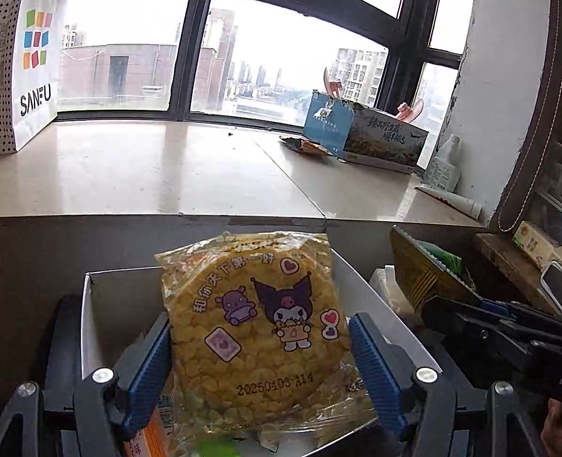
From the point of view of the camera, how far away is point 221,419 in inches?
3.86

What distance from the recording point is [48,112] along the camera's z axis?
1.743 feet

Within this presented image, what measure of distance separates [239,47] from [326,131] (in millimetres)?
364

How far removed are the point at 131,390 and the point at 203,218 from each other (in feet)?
0.952

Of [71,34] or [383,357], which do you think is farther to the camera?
[71,34]

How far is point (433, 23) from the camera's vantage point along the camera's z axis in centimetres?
76.0

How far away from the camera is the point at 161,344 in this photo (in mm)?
91

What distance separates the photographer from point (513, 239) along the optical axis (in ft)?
2.076

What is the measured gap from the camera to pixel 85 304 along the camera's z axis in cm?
19.4

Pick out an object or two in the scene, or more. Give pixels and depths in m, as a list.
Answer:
- white snack box [88, 319]: 0.198 m
- round yellow cracker pack [254, 327]: 0.108 m

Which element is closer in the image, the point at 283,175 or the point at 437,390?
the point at 437,390

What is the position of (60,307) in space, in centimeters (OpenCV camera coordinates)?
(-30.0, 10.6, 30.2)

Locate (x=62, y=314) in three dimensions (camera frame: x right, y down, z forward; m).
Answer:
(-0.291, 0.112, 0.294)

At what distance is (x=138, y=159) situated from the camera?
0.450 metres

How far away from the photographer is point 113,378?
0.066 metres

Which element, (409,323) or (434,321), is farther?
(409,323)

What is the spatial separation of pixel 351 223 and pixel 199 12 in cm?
69.7

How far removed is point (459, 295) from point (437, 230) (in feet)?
1.491
